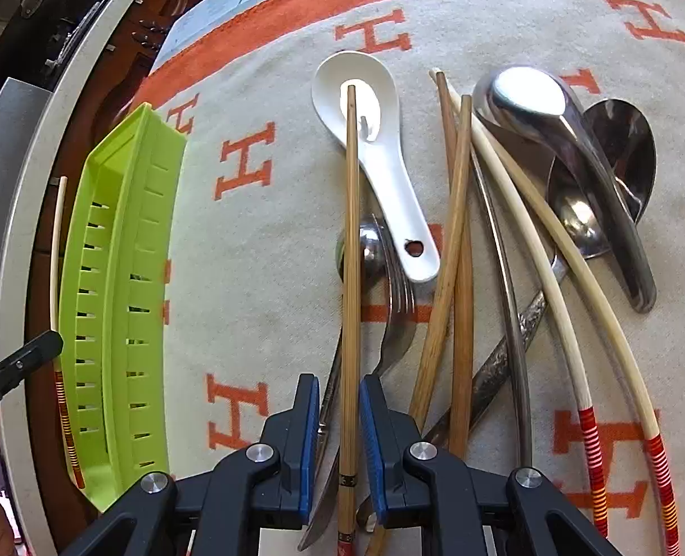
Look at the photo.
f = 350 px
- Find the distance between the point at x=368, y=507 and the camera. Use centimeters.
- The point at x=368, y=507 sits about 12 centimeters away.
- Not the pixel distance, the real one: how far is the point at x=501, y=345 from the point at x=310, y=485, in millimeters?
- They're about 81 millimeters apart.
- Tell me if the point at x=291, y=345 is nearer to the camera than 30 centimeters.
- Yes
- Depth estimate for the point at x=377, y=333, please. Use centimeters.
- It's roughly 14 centimeters from the lens.
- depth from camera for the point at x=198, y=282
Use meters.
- Estimated at 0.20 meters.
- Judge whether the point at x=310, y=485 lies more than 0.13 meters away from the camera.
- No
